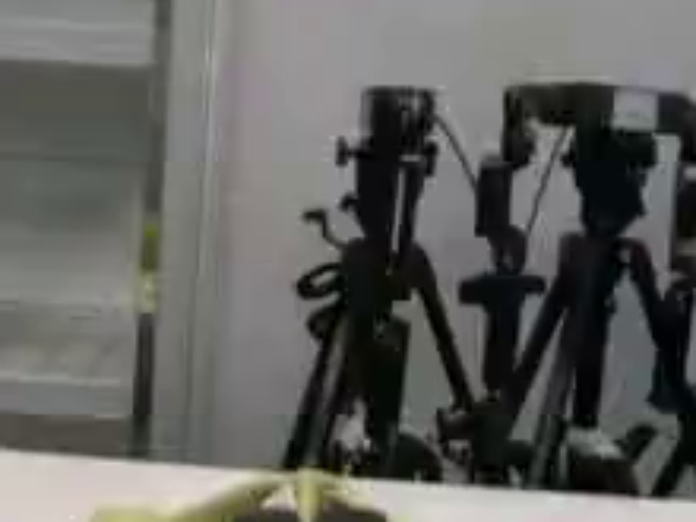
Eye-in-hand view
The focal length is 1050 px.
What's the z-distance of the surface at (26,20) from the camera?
105.8cm.
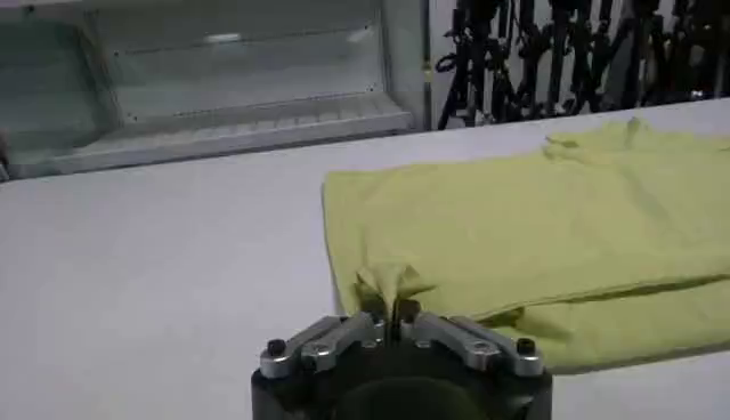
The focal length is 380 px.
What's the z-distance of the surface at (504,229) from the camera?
32.6cm.
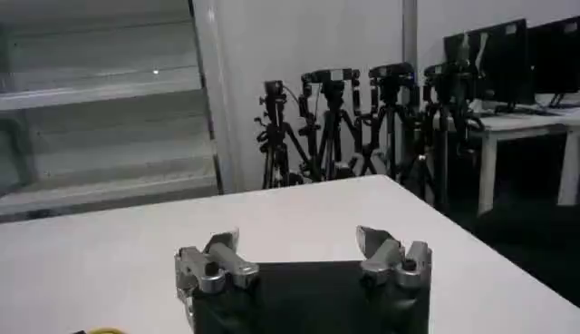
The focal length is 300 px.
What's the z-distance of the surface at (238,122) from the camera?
170.2cm.
